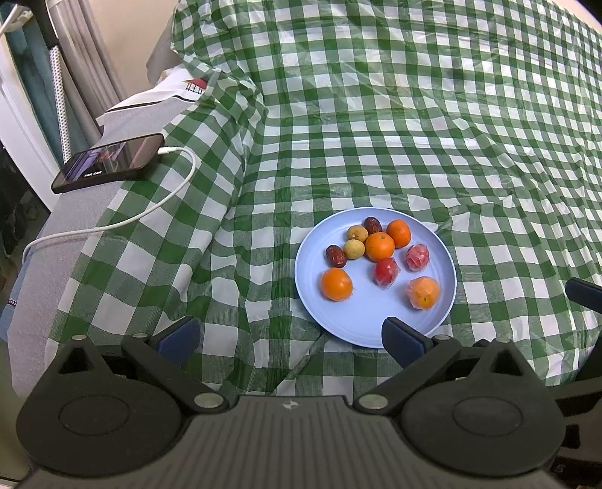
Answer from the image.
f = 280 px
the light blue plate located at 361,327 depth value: 29.9 centimeters.
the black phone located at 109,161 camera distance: 27.5 centimeters.
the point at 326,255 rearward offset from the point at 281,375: 8.3 centimeters.
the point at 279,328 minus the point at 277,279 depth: -4.9 centimeters.
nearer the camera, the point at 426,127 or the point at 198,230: The point at 198,230.
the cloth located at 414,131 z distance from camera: 51.7 centimeters.
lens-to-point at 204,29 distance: 45.7 centimeters.
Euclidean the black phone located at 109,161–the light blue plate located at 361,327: 35.9 centimeters.
